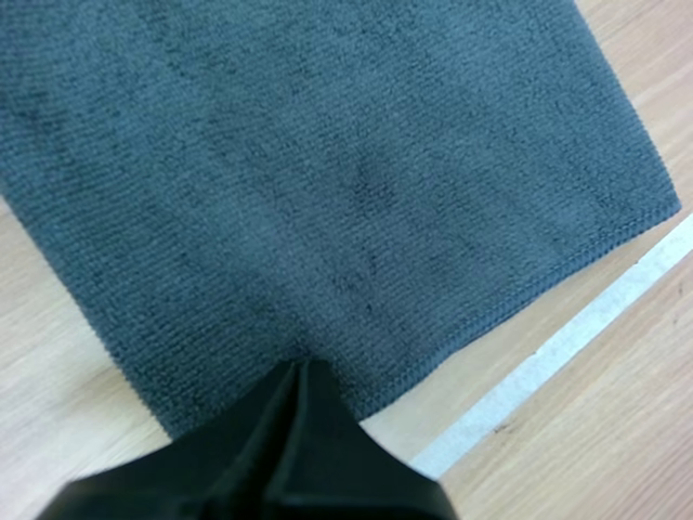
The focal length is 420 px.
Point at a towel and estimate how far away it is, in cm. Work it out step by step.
Location: (326, 163)
Endpoints: (17, 217), (668, 217)
Size in pixels = 668 - 17 = 651 px
Physical size ≈ 20.6 cm
Depth = focal length * physical size / size in pixels = 420 * 20.6 / 651 = 13.3 cm
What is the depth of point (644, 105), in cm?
17.3
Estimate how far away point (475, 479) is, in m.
0.15
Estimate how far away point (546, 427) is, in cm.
15.9
